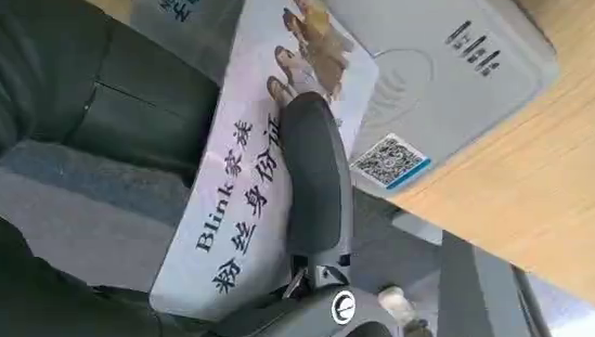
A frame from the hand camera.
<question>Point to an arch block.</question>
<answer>I can't tell, because I don't see any arch block.</answer>
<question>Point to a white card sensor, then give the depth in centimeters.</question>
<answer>443,48, 14.9 cm</answer>
